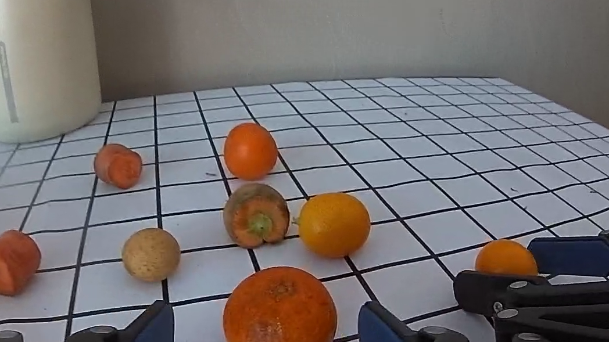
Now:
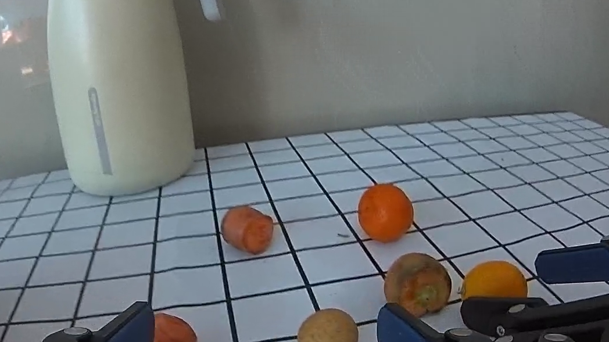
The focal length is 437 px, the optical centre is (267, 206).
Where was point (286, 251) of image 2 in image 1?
[152, 187]
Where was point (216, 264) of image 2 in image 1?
[86, 197]
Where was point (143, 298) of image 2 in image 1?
[17, 225]
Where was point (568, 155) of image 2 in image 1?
[482, 114]
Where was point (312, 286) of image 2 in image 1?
[163, 216]
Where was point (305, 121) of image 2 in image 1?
[217, 77]
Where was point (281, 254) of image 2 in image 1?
[147, 189]
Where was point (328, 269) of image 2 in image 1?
[184, 202]
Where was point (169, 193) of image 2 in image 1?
[69, 139]
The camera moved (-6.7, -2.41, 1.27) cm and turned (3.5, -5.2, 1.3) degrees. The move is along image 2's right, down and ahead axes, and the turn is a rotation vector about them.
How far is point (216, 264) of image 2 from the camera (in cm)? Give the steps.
In image 1: (86, 197)
Lens distortion: too large to triangulate
Depth ~ 28.7 cm
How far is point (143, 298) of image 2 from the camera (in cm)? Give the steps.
In image 1: (17, 225)
Lens distortion: too large to triangulate
Depth ~ 25.8 cm
